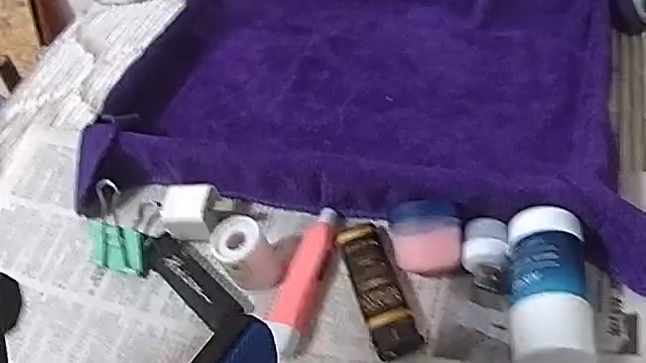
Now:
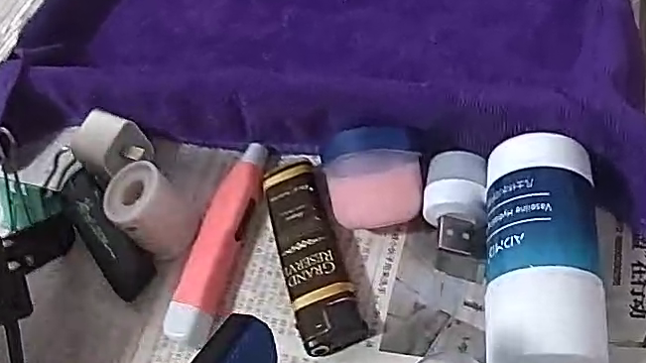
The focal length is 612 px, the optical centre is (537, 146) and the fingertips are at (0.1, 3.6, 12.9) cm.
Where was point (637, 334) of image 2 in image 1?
[614, 346]
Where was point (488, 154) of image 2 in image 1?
[509, 221]
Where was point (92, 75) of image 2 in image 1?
[184, 146]
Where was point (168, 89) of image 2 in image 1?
[255, 163]
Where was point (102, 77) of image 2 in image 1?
[193, 148]
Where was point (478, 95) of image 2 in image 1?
[498, 180]
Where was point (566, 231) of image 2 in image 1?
[566, 272]
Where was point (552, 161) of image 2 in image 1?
[555, 226]
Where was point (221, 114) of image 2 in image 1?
[302, 186]
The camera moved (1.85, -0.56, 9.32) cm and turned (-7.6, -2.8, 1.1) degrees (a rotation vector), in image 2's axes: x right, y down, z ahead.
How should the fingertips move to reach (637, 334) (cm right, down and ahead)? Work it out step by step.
Same point in image 1: (614, 346)
Lens distortion: small
With the camera's turn undone = (614, 346) rotated by (7.6, 2.8, -1.1) degrees = (645, 259)
Parallax in y = 259 − 334 = -75 px
Pixels from centre = 259 − 146 = 113 px
Depth = (focal length × move down − pixels from centre × move ahead) / parallax = (612 × (-0.56) − 113 × 9.32) / (-75) = (-342.72 − 1053.16) / (-75) = -1395.88 / (-75) = 18.6 cm
Right of the camera ≈ 3.2 cm
Down from the camera ≈ 5.9 cm
From the fingertips = (right, down, depth) − fingertips = (3.2, 5.9, 18.6) − (0.1, 3.6, 12.9) = (3.1, 2.3, 5.7) cm
Between the fingers? no
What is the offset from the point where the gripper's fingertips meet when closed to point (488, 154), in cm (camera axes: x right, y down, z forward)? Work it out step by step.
Same point in image 1: (509, 221)
Lens distortion: small
With the camera's turn undone = (509, 221) rotated by (7.6, 2.8, -1.1) degrees = (540, 140)
Parallax in x = 540 − 488 = 52 px
Pixels from centre = 540 − 537 = 3 px
Depth = (focal length × move right − pixels from centre × move ahead) / parallax = (612 × 1.85 − 3 × 9.32) / 52 = (1132.2 − 27.96) / 52 = 1104.24 / 52 = 21.2 cm
Right of the camera = (x − centre x) × depth / focal length = (488 − 537) × 21.2 / 612 = -1.7 cm
Down from the camera = (y − centre y) × depth / focal length = (154 − 146) × 21.2 / 612 = 0.3 cm
From the fingertips = (right, down, depth) − fingertips = (-1.7, 0.3, 21.2) − (0.1, 3.6, 12.9) = (-1.8, -3.3, 8.3) cm
Between the fingers? no
